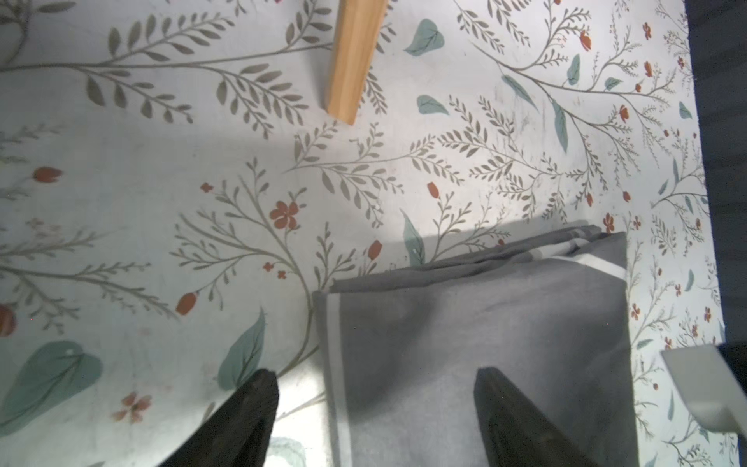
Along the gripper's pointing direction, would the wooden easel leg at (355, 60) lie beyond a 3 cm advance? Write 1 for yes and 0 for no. 1
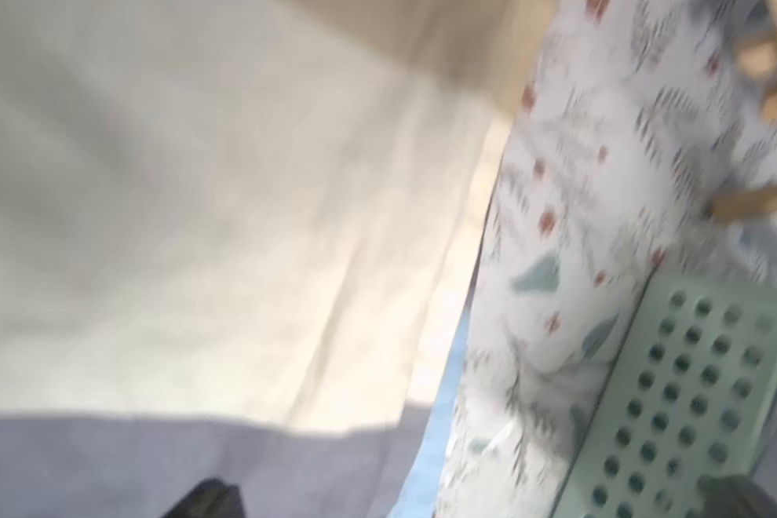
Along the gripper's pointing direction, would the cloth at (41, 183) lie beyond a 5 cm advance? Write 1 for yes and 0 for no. 1
